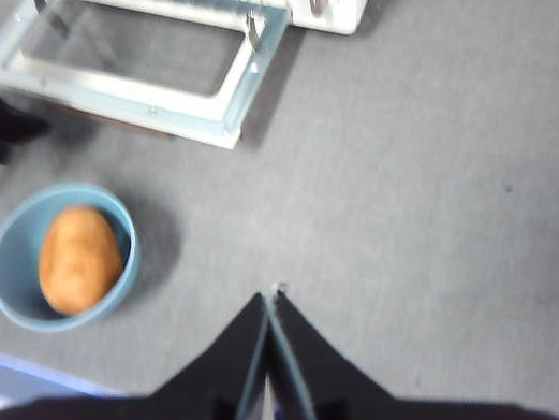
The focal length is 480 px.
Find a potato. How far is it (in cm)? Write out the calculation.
Position in the image: (82, 265)
Edges: (80, 207), (80, 312)
Size in the image = 312 − 207 = 105 px
Physical size ≈ 8.8 cm
Distance from the camera = focal length × physical size ÷ size in the image = 480 × 8.8 ÷ 105 = 40.2 cm
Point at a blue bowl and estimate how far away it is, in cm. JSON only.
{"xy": [14, 255], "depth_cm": 41.3}
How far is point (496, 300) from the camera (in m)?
0.397
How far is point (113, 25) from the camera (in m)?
0.562
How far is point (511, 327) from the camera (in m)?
0.388
